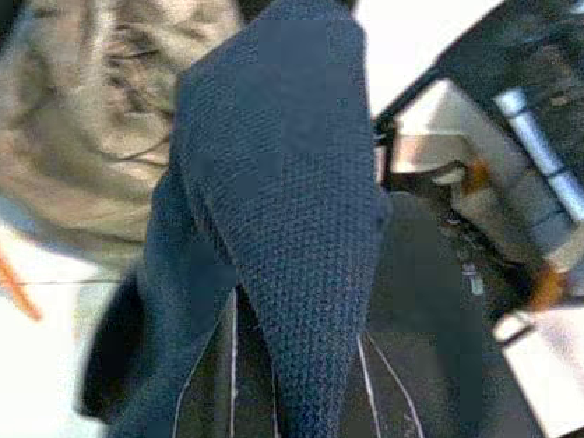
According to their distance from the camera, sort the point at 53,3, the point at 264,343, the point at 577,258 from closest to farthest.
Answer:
1. the point at 264,343
2. the point at 577,258
3. the point at 53,3

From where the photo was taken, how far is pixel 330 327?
72 mm

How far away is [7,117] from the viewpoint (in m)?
0.990

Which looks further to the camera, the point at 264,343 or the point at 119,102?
the point at 119,102

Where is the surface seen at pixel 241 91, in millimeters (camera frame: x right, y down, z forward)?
(-10, -25, 113)

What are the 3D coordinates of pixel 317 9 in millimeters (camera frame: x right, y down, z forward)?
(5, -46, 125)

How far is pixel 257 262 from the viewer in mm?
80

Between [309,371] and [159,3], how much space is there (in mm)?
928

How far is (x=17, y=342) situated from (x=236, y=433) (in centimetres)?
98.0

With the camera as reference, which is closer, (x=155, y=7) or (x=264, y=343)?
(x=264, y=343)

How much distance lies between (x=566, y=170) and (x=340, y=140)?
44.1 centimetres

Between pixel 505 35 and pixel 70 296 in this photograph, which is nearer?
pixel 505 35

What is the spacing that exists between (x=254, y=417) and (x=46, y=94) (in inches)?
38.78

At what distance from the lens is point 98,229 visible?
98.3cm

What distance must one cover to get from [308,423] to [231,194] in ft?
0.132

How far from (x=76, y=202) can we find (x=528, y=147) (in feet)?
2.395

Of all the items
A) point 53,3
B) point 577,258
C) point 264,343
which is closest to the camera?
point 264,343

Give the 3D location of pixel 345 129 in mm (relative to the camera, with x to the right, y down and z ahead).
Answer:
(8, -15, 94)

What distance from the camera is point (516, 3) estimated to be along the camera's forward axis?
24.75 inches

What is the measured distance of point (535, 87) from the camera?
52.4 centimetres

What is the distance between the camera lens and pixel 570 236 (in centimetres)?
47.6

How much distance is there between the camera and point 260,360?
73 mm

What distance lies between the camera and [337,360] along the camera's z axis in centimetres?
7.1
